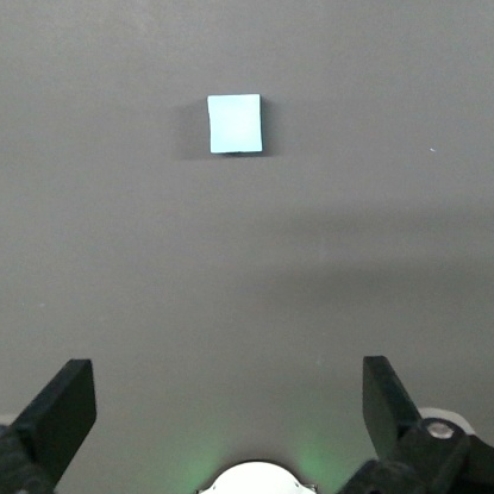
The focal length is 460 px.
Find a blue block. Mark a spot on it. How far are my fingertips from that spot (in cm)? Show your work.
Where the fingertips would meet: pixel (230, 387), depth ≈ 16.4 cm
Blue block: pixel (235, 123), depth ≈ 50.3 cm
Ahead = object depth − fingertip depth = 50.3 − 16.4 = 33.9 cm
Right of the fingertips ≈ -1.6 cm
Down from the fingertips ≈ -16.1 cm
Total distance = √(ahead² + right² + down²) = √(33.9² + (-1.6)² + (-16.1)²) = 37.6 cm
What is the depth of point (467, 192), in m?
0.581
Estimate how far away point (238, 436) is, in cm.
66.9
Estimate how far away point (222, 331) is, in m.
0.628
